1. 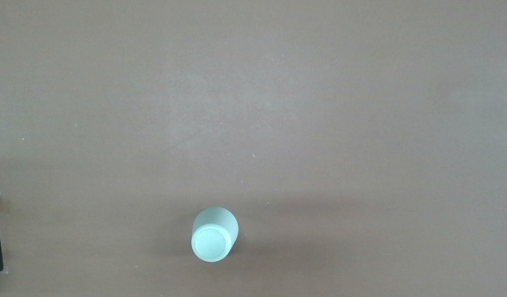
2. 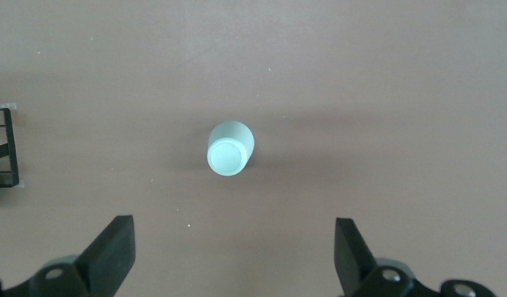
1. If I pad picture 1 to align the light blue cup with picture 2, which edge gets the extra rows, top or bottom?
bottom
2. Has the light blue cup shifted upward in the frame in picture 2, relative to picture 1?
yes
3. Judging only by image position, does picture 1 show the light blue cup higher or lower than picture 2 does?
lower
